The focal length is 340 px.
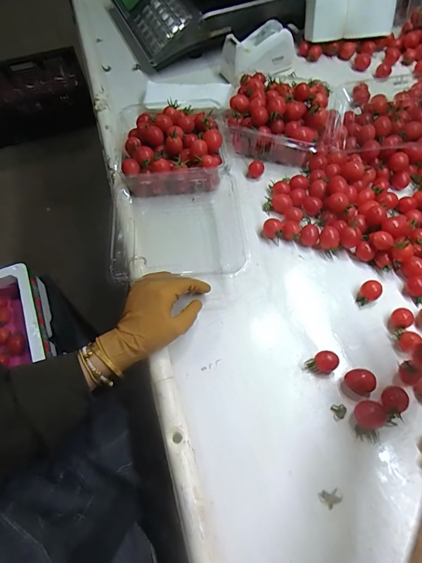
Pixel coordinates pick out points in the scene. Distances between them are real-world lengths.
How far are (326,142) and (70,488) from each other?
589 millimetres

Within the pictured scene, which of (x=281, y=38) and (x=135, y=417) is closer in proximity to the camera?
(x=135, y=417)

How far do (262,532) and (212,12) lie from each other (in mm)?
793

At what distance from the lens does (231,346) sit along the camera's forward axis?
430mm

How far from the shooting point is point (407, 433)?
371 mm

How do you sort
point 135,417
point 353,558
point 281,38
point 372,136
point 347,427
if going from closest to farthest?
point 353,558, point 347,427, point 135,417, point 372,136, point 281,38

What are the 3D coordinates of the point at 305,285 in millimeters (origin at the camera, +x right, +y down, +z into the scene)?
(127, 6, 465)

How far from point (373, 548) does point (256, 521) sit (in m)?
0.111

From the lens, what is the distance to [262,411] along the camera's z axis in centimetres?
39.4

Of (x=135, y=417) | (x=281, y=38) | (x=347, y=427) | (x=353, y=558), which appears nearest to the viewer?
(x=353, y=558)

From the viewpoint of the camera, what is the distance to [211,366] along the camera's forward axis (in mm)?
418

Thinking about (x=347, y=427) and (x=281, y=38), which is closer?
(x=347, y=427)

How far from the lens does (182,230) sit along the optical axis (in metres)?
0.520

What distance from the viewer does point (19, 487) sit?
386mm

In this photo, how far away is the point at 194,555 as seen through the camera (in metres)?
0.308

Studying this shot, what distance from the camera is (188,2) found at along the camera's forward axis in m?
0.845

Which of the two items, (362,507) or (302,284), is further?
(302,284)

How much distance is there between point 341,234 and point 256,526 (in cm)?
36.0

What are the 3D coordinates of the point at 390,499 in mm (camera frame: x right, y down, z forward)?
(180, 219, 347)

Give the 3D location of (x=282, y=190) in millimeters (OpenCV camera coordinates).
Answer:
(110, -139, 531)

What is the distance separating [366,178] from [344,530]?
45.6cm

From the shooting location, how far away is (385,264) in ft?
1.518

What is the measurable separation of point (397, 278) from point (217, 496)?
35.5 cm
